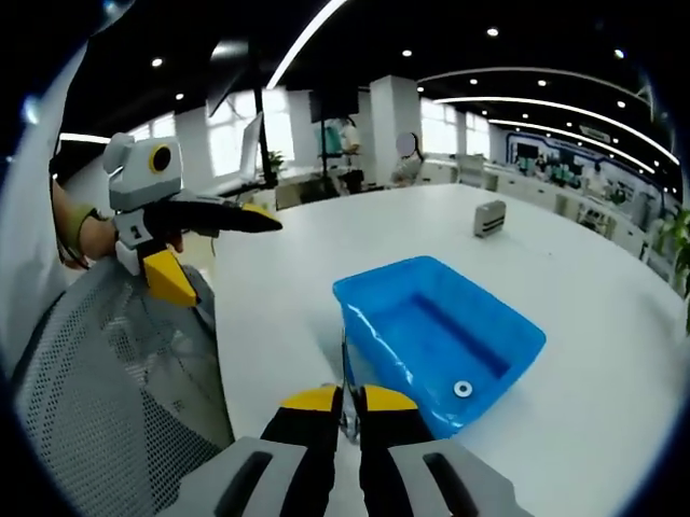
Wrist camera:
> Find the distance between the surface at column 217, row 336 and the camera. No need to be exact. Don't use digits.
Twenty-three centimetres.
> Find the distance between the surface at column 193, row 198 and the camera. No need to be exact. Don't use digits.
Nineteen centimetres.
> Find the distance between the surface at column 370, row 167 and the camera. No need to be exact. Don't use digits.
Four hundred forty-nine centimetres.
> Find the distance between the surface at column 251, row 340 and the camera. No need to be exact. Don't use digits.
Twenty-three centimetres.
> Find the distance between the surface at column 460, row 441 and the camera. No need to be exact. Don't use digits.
Twelve centimetres.
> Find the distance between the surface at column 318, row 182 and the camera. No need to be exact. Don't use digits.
Two hundred sixty-two centimetres.
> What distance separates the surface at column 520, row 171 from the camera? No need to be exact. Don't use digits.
Three hundred seventy-nine centimetres.
